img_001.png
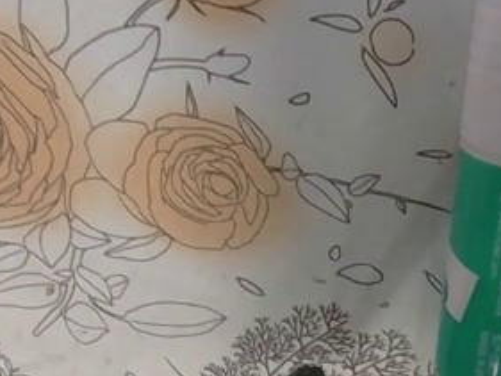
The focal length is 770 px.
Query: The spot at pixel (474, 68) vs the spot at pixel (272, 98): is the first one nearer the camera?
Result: Yes
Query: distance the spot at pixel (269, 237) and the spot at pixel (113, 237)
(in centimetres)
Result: 3.0
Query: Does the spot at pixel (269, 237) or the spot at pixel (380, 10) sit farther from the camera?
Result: spot at pixel (269, 237)
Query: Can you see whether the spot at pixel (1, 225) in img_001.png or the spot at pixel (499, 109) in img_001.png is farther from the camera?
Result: spot at pixel (1, 225) in img_001.png
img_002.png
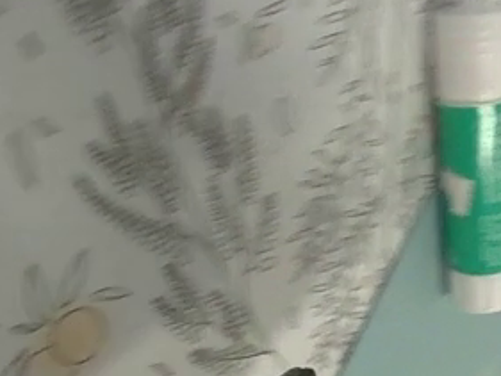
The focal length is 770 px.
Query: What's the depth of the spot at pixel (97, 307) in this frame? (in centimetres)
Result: 14.8
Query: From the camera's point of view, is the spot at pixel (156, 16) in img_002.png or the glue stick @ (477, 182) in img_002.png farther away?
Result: glue stick @ (477, 182) in img_002.png
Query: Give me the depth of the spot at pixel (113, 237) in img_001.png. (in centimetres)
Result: 15.7
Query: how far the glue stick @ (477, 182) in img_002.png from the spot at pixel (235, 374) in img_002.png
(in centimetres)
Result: 7.9
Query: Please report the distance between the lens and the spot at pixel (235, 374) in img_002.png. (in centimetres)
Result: 17.4
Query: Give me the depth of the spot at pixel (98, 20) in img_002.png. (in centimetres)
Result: 13.9
